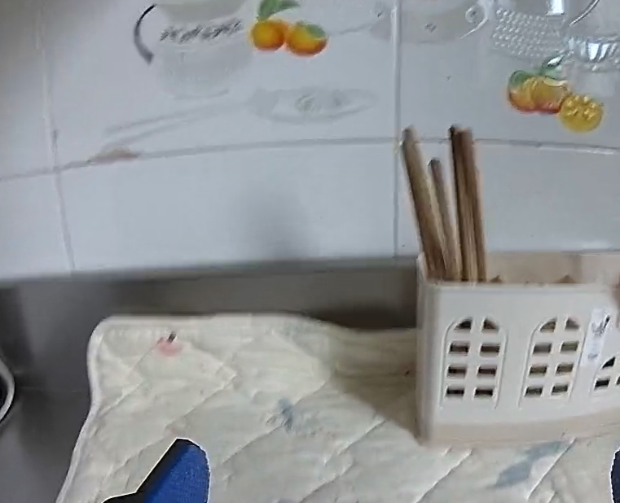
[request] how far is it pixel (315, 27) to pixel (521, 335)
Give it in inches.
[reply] 11.9
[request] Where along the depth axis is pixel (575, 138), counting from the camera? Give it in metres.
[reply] 0.420
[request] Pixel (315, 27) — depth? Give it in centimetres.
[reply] 40.3
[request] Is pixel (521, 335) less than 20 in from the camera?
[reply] Yes
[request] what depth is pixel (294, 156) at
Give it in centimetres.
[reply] 44.1
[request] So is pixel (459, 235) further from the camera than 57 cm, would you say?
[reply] No
